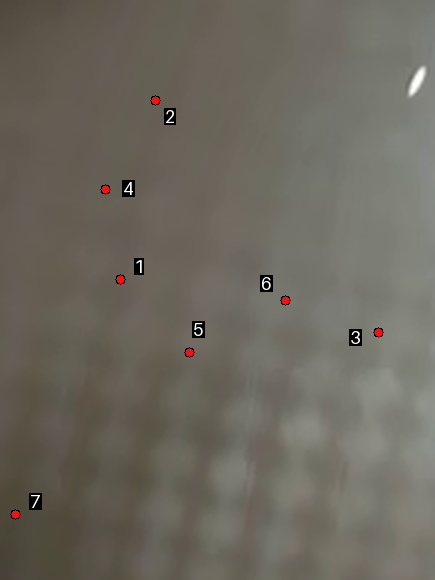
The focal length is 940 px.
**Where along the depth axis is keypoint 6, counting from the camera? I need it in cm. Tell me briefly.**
Keypoint 6 has a depth from the camera of 26.5cm.

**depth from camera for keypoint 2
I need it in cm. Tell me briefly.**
From the viewpoint of this photo, keypoint 2 is 25.2cm away.

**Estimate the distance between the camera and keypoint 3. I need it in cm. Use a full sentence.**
From where the picture was taken, keypoint 3 is about 26.6cm away.

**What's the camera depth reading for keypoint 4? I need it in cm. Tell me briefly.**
The range from the camera to keypoint 4 is 26.0cm.

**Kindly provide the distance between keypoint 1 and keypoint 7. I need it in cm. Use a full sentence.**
The direct distance between keypoint 1 and keypoint 7 works out to 8.0cm.

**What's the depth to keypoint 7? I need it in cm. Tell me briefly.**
The camera's distance to keypoint 7 comes out to 28.8cm.

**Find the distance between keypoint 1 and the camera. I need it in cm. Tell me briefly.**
Keypoint 1 appears at a camera distance of 26.7cm.

